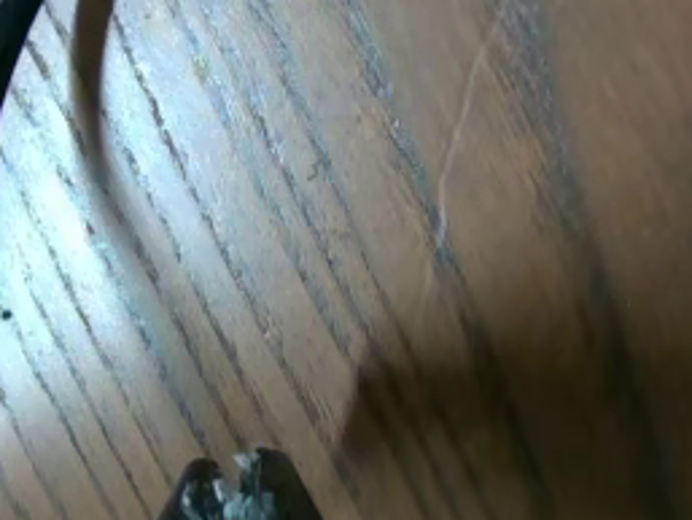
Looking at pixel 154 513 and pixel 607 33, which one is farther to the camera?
pixel 154 513

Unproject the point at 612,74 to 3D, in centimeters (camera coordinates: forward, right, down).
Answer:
(10.5, 3.0, -2.1)

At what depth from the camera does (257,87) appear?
0.361 ft

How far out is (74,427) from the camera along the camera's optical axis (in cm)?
12.5

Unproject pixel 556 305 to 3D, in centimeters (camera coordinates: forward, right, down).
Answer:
(11.2, 2.5, 0.5)

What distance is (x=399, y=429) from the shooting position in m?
0.12

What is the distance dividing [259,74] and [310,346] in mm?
36

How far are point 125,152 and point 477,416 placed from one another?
5.8 centimetres

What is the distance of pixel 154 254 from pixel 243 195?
0.050ft

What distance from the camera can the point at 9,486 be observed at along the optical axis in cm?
13.0

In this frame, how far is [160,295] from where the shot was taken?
119mm

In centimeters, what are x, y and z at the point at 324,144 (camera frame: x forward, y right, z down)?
(11.1, -0.3, -1.5)

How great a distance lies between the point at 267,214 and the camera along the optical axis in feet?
0.37

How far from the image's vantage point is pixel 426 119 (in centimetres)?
10.8

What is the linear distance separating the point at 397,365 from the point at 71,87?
57mm

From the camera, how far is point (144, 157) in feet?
0.38

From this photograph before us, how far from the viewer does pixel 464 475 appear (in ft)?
0.39

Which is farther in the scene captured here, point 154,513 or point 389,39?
point 154,513

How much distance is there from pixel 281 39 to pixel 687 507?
0.08 metres

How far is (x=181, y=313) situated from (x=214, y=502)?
4.1 cm
